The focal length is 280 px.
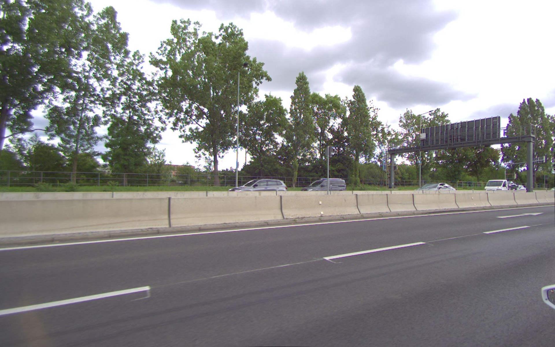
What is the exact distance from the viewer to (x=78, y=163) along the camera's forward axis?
98.0 feet

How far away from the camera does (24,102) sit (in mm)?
24719

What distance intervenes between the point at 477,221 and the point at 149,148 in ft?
96.2

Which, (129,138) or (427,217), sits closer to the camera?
(427,217)

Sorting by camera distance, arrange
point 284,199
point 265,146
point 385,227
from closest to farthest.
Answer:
1. point 385,227
2. point 284,199
3. point 265,146

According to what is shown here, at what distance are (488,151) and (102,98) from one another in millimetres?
71805

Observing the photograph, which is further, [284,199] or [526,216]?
[526,216]

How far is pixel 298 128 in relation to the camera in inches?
1261

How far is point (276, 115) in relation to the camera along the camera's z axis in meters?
35.8

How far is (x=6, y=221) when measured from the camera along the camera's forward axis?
5.91 metres

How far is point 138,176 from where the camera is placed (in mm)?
33593

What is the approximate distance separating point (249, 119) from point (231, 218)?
1149 inches

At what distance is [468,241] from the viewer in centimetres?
688

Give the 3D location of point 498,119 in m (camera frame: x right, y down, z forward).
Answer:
(23.17, -5.73, 30.18)

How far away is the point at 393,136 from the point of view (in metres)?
49.3

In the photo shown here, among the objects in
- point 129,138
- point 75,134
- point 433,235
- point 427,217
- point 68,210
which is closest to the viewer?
point 68,210

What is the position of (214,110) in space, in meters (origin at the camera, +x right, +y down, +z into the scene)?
(-7.27, -6.89, 31.55)

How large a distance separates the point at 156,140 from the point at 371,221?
1074 inches

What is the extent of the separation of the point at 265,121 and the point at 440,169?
4315 cm

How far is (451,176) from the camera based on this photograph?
59.5 metres

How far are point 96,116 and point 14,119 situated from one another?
20.3 feet

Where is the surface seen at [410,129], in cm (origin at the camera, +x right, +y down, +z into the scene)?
(2511, -855, 5450)

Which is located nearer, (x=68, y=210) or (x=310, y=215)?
(x=68, y=210)
